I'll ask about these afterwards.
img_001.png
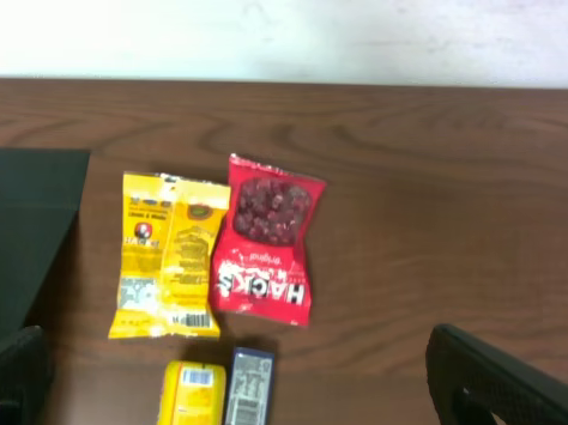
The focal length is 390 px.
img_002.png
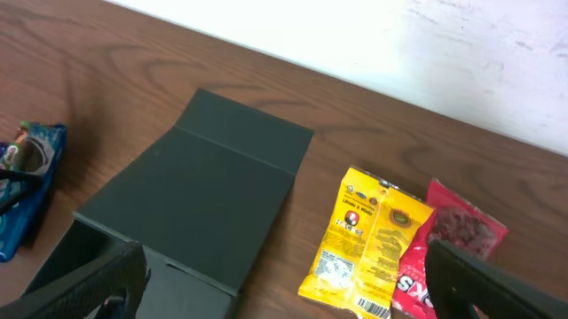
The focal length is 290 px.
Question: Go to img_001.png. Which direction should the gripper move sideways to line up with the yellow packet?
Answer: Left

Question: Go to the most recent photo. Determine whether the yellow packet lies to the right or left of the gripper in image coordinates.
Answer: Right

